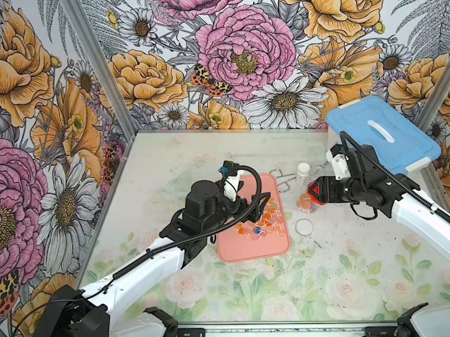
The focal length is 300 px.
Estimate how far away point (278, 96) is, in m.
1.158
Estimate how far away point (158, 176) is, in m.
1.092
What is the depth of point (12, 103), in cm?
67.6
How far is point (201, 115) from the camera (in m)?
1.227
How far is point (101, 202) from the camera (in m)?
1.055
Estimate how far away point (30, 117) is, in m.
0.730
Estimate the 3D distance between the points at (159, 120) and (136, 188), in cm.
32.0
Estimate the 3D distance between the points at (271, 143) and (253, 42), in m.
0.399
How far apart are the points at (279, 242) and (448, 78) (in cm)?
81.9
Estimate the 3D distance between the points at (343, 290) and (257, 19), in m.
0.844
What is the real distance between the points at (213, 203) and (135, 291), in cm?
21.7
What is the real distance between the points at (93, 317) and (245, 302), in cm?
48.0
